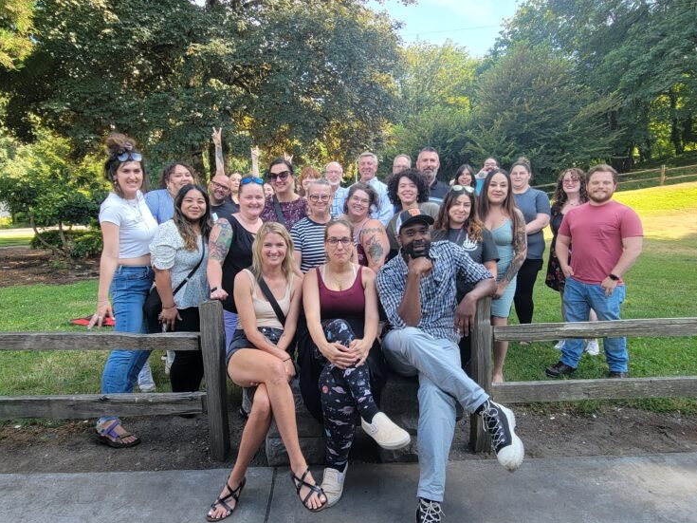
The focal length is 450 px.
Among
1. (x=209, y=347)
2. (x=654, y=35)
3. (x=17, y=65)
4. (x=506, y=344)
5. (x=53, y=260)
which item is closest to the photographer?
(x=209, y=347)

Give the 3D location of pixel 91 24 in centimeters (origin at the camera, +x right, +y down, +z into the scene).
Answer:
(-683, -630, 1172)

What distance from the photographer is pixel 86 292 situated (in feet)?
29.3

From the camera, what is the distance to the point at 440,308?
3.13m

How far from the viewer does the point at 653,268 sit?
31.1 feet

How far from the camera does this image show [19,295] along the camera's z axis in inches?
350

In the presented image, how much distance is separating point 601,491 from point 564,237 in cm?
238

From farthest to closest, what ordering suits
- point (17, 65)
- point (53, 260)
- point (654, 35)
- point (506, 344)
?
point (654, 35) > point (53, 260) > point (17, 65) > point (506, 344)

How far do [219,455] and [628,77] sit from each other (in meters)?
28.1

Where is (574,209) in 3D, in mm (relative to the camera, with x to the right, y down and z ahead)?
(2150, -497, 4241)

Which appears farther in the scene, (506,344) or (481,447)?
(506,344)

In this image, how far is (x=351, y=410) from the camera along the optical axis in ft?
9.05

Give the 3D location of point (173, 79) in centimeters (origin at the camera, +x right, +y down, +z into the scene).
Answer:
(-560, -582, 1413)

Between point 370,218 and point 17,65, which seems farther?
point 17,65

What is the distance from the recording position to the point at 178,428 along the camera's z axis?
12.3 ft

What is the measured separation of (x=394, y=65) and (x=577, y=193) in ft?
39.8

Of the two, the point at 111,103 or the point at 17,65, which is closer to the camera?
the point at 17,65

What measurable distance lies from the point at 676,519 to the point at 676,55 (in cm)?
2722

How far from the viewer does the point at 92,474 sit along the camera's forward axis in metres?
3.05

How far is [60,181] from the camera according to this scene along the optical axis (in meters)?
12.4

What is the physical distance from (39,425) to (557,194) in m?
5.81

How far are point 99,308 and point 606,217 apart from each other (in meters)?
4.22

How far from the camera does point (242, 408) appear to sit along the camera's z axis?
364cm
